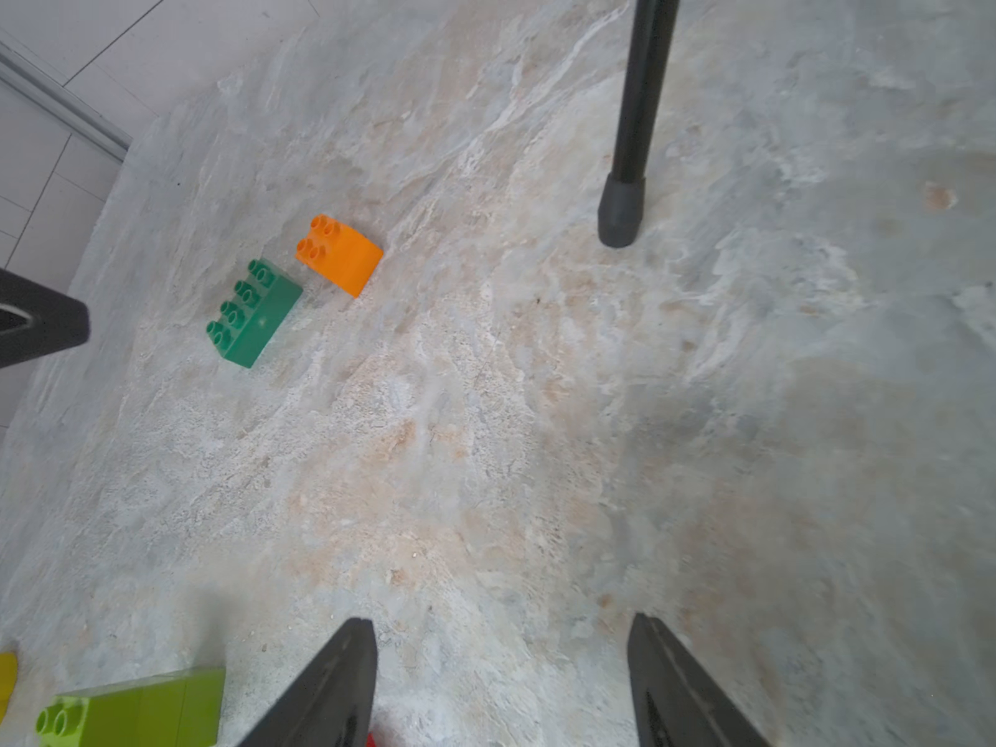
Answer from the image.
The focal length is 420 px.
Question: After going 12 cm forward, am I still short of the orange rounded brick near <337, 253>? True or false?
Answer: True

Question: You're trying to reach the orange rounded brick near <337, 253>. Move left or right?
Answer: Left

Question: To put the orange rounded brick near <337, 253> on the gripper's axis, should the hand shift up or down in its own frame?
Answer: Up

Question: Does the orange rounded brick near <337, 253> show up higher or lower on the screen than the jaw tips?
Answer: Higher

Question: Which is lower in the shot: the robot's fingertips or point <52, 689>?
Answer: Point <52, 689>

